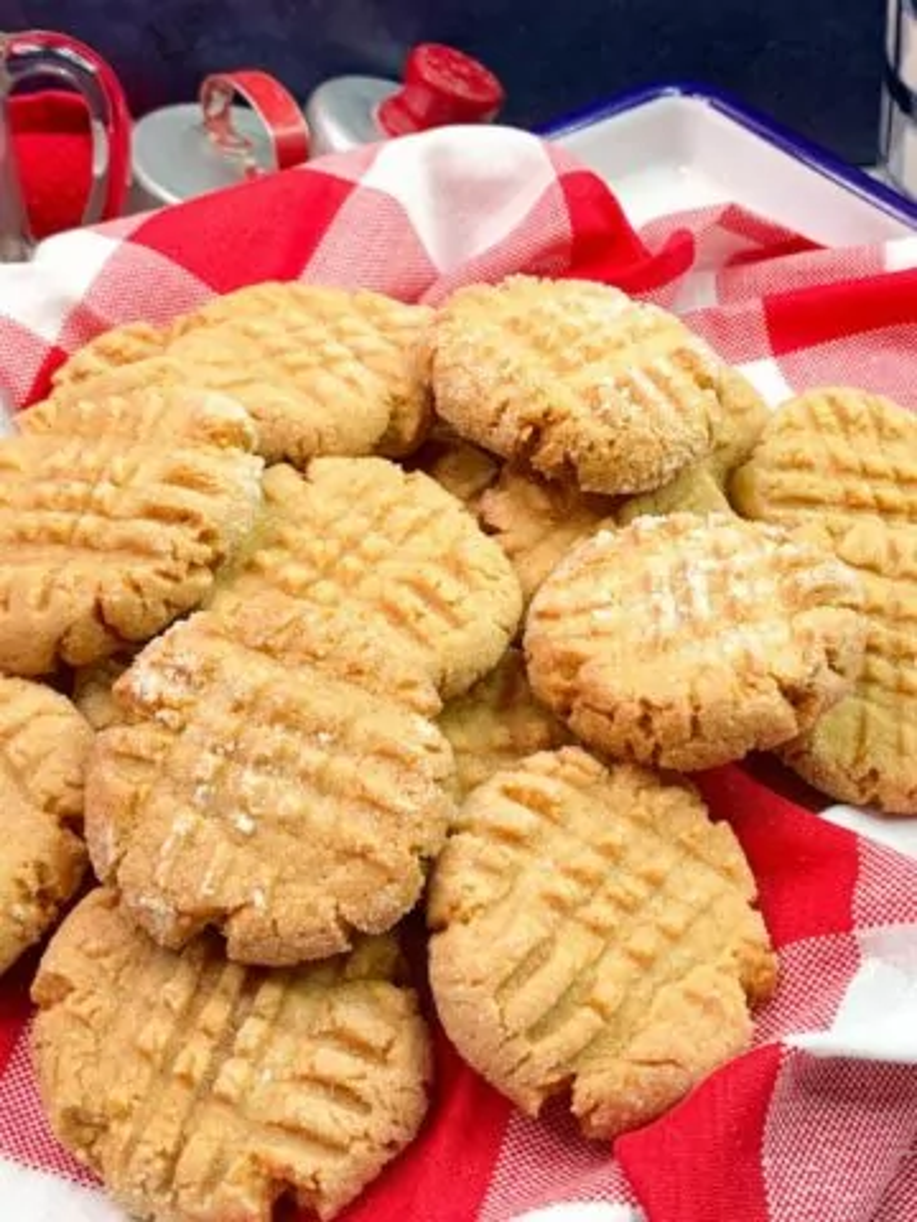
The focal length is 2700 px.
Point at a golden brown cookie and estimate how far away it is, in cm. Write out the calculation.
Position in the image: (597, 938)
Edge pixels: (541, 754), (648, 1121)
Apparent size = sqrt((648 - 541)**2 + (1121 - 754)**2) = 382 px
Physical size ~ 6.7 cm
Depth = focal length * physical size / apparent size = 2700 * 6.7 / 382 = 47.4 cm
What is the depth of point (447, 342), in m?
0.526
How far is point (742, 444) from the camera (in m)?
0.543
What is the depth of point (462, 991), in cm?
46.8
